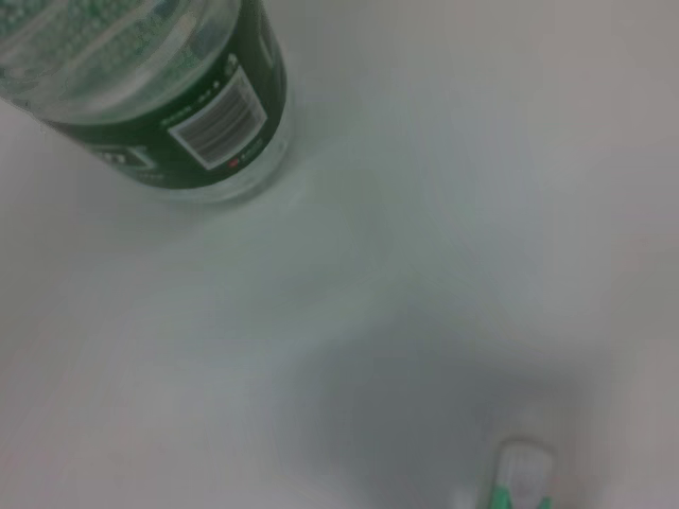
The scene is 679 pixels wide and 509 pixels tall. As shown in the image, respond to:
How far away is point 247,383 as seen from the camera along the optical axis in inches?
7.87

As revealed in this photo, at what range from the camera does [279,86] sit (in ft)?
0.56

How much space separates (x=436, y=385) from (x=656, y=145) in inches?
4.01

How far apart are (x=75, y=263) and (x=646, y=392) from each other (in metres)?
0.18

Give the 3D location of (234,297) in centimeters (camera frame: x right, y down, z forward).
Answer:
(-3.5, 1.3, 20.4)

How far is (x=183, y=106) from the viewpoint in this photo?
0.13m

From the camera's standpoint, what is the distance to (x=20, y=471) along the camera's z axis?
0.20 m

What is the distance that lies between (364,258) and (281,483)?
0.07 metres

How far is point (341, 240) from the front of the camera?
0.673 ft

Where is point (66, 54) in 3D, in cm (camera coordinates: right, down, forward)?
(-4.7, -3.4, 10.9)

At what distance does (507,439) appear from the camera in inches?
7.56

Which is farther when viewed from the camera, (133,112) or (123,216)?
(123,216)

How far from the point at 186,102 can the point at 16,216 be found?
4.45 inches

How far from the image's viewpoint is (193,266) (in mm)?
207

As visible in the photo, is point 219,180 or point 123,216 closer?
point 219,180

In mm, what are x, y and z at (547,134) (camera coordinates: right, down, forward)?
(64, -39, 206)

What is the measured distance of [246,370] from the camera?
20.1 cm

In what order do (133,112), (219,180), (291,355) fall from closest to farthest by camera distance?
(133,112)
(219,180)
(291,355)

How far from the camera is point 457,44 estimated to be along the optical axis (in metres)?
0.21

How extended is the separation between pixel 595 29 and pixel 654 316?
0.09 meters

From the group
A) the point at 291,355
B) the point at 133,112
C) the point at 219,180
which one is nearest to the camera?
the point at 133,112

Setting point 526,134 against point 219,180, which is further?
point 526,134

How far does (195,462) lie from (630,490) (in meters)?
0.13
